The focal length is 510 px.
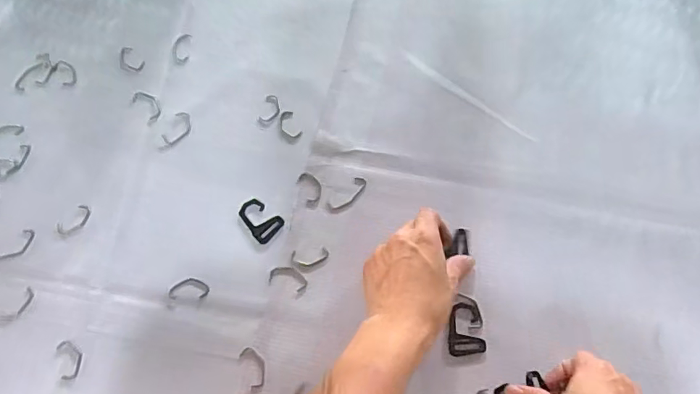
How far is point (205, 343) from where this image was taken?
0.422m

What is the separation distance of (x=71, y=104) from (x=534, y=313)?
490 mm

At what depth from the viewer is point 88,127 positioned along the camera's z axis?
505 mm

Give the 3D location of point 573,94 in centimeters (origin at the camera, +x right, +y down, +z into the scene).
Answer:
(22.3, -10.2, 50.5)

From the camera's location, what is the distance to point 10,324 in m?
0.432

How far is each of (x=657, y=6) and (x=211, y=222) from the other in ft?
1.697

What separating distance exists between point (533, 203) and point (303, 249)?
0.213 metres

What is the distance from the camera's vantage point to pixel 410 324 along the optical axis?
0.337 meters

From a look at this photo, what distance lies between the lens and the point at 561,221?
0.457 meters

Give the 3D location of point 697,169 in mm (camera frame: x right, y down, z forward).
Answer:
(322, -26, 470)

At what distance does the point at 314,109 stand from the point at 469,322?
0.828ft

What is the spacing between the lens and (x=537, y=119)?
0.494 metres

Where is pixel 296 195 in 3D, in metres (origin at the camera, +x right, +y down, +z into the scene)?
(-0.051, -0.002, 0.476)

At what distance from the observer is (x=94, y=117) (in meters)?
0.509

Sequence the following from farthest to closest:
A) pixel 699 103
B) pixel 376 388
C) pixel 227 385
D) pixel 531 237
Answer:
pixel 699 103, pixel 531 237, pixel 227 385, pixel 376 388

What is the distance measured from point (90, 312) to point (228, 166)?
6.89 inches

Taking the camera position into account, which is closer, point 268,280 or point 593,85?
point 268,280

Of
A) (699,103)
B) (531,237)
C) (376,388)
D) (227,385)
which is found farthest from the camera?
(699,103)

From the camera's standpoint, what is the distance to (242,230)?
18.22 inches

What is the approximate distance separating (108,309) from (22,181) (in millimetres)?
162

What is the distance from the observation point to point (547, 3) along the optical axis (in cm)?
55.5

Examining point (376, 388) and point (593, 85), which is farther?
point (593, 85)

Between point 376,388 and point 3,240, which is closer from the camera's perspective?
point 376,388
